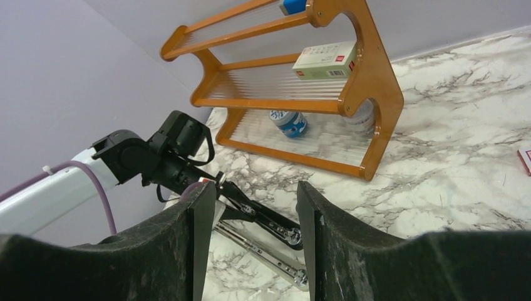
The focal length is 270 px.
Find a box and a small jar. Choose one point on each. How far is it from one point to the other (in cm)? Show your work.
Box: pixel (325, 61), depth ≈ 44.6 cm
Small jar: pixel (290, 121), depth ≈ 61.5 cm
Difference across the image ≈ 9.2 cm
Depth difference = 61.5 - 44.6 = 16.9 cm
Straight-line distance = √(difference across the image² + depth difference²) = √(9.2² + 16.9²) = 19.2 cm
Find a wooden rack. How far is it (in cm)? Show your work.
Position in the image: (229, 89)
Edge pixels: (167, 41), (403, 99)
Size in the image = √((403 - 167)² + (99 - 41)²) = 243 px
Real size ≈ 56.6 cm
Distance = focal length × real size / size in the image = 270 × 56.6 / 243 = 62.9 cm
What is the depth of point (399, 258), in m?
0.04
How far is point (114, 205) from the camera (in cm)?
79.1
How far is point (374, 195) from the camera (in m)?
0.47
